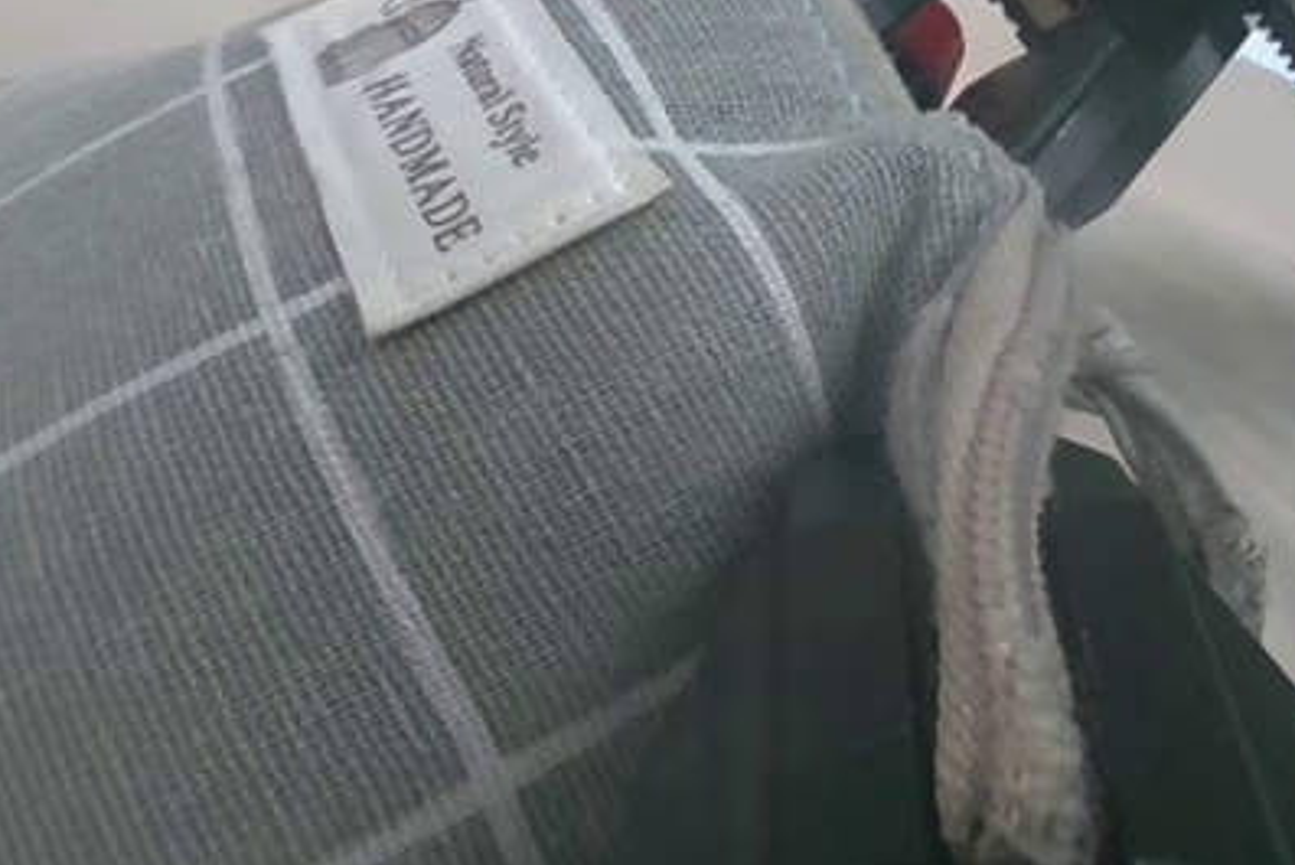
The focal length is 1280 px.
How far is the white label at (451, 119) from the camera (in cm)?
11.1
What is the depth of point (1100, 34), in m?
0.158
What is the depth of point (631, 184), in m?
0.101
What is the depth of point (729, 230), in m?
0.098
